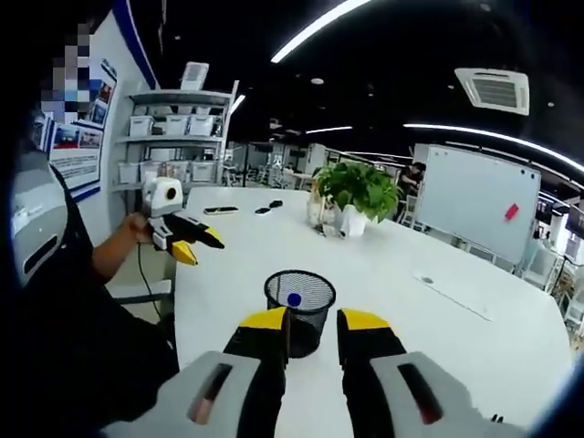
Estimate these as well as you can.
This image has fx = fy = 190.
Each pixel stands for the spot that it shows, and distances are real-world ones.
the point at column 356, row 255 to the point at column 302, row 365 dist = 44 centimetres.
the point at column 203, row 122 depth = 182 centimetres.
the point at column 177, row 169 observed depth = 185 centimetres.
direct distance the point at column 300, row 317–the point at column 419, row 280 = 44 centimetres.
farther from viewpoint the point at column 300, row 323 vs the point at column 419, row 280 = The point at column 419, row 280.
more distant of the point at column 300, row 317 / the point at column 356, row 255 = The point at column 356, row 255.
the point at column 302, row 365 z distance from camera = 21 centimetres.
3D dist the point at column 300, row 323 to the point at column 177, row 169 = 237 centimetres.
